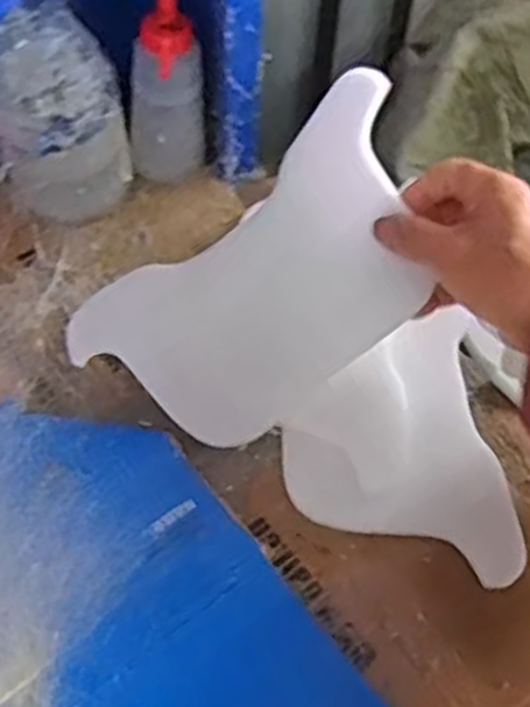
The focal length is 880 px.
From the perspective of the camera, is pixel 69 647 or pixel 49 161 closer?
pixel 69 647

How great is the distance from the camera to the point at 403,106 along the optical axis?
2.113 ft

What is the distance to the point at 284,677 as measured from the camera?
0.460 m

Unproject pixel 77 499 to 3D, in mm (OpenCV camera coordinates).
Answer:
(-108, 84, 503)

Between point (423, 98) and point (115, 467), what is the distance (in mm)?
341

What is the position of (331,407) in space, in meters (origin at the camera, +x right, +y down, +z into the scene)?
(0.041, 0.033, 0.537)

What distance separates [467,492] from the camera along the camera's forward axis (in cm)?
51.0

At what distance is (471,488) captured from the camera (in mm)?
510

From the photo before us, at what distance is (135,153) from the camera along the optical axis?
0.617 meters

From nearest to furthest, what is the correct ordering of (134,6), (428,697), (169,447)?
(428,697) < (169,447) < (134,6)

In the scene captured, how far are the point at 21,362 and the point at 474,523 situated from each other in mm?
295

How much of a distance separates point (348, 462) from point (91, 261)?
0.738 ft

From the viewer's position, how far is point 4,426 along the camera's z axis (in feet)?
1.739

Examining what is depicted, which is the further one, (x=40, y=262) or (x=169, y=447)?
(x=40, y=262)

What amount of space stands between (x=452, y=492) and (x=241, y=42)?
30.1 centimetres

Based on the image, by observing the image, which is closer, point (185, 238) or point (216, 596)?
point (216, 596)

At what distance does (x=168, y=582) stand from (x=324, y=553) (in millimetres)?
90

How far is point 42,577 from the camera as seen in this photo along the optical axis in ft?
1.569

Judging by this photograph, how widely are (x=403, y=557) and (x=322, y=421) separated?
0.095m

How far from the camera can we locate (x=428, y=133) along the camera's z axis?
2.108ft

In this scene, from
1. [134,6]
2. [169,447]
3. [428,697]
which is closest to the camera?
[428,697]

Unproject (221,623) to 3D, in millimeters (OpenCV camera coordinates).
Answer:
(-24, 147, 472)

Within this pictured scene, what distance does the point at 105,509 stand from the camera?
1.644ft
